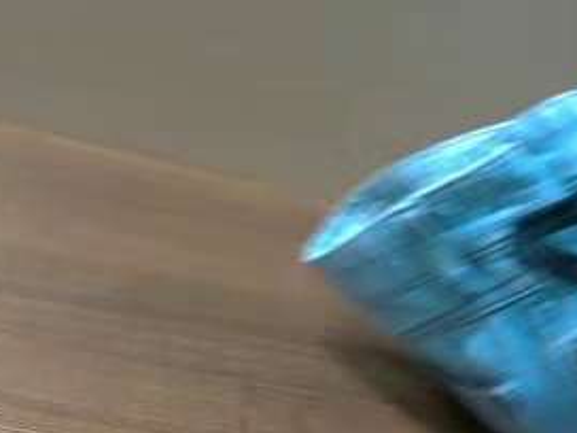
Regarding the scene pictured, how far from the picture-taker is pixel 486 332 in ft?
1.009

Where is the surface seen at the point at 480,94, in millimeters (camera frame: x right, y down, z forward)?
(159, -103, 616)

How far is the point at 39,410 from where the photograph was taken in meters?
0.314

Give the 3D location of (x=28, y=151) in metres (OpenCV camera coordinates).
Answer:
(-0.211, -0.053, 0.539)

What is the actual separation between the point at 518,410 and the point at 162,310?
206 mm

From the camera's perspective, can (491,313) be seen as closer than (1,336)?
Yes

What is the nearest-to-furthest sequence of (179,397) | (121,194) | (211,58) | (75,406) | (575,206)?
(575,206) < (75,406) < (179,397) < (121,194) < (211,58)

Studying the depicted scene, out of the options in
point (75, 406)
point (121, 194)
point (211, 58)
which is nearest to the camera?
point (75, 406)

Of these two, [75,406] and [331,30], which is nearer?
[75,406]

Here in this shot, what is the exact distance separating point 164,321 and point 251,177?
245 mm

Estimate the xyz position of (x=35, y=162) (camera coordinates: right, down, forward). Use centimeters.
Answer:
(-20.2, -4.3, 52.8)

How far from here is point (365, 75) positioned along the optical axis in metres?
0.595

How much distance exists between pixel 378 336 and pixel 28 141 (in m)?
0.321

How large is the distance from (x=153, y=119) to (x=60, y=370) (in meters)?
0.298

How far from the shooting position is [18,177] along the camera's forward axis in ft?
1.639

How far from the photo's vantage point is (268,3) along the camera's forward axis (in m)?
0.555

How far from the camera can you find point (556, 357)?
0.981ft

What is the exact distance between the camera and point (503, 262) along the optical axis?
0.298 m

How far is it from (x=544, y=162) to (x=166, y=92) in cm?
35.9

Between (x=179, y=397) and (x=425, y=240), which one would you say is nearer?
(x=425, y=240)

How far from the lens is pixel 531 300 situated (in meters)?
0.297

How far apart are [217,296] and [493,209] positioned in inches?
8.19

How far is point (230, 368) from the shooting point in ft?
1.284
